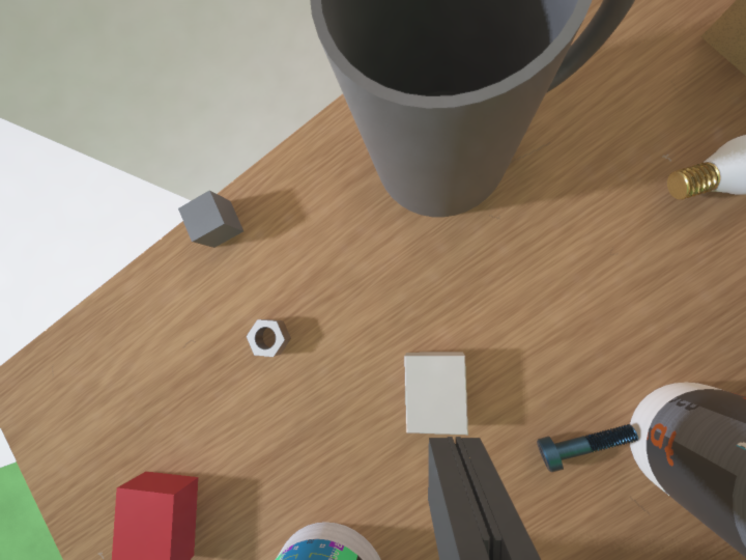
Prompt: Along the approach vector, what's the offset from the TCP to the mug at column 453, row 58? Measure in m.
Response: About 0.076 m

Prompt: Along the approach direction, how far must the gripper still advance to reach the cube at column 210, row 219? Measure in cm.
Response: About 9.2 cm

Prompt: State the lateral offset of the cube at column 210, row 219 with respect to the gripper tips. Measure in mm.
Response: 115 mm to the left

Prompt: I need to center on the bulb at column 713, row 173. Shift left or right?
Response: Right

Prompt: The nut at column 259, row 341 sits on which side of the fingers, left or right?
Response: Left

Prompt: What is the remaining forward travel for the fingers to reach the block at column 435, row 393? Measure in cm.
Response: About 6.0 cm

